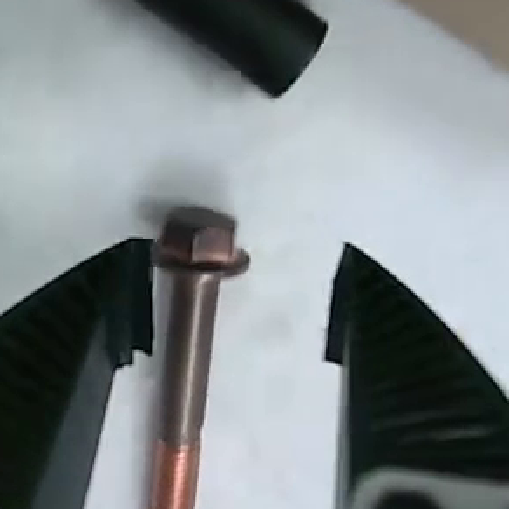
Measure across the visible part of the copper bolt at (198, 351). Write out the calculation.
True size ≈ 6.2 cm
Edge pixels: (195, 499), (201, 208)
Size in pixels = √((201 − 195)² + (499 − 208)²) = 291 px
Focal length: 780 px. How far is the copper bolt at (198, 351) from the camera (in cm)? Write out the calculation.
Depth = focal length × true size / size in pixels = 780 × 6.2 / 291 = 16.6 cm
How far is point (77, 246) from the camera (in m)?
0.161
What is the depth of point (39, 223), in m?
0.160
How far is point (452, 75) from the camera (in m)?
0.158
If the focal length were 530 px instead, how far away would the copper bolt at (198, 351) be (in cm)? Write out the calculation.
Depth = focal length × true size / size in pixels = 530 × 6.2 / 291 = 11.3 cm
